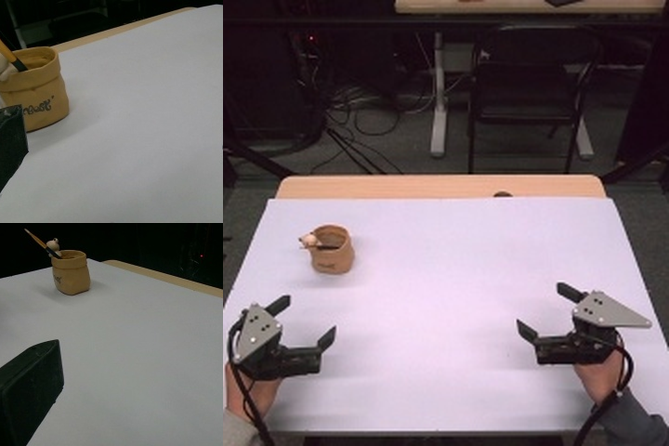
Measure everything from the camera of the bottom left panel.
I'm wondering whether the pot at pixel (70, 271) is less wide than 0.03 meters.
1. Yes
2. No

2

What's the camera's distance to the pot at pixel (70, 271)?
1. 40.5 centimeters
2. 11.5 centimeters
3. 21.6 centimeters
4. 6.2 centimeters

1

